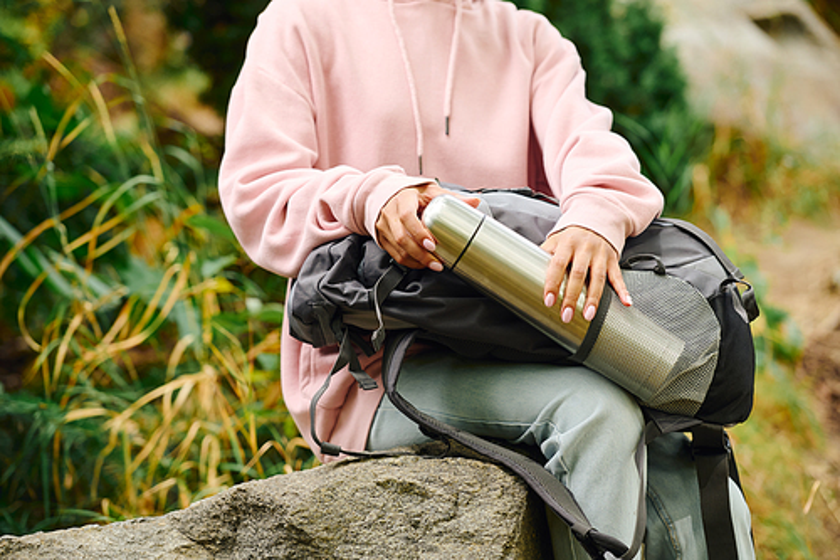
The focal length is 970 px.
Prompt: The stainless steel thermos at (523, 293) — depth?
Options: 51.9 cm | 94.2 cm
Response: 94.2 cm

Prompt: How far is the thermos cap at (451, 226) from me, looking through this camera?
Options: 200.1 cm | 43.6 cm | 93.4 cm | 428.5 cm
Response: 93.4 cm

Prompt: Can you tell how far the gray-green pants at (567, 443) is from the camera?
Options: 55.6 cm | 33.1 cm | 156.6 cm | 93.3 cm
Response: 93.3 cm

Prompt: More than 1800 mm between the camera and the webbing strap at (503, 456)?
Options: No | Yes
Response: No

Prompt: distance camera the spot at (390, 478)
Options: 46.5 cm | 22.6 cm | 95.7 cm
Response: 95.7 cm

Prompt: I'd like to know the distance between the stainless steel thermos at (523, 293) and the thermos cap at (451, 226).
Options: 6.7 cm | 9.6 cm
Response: 9.6 cm

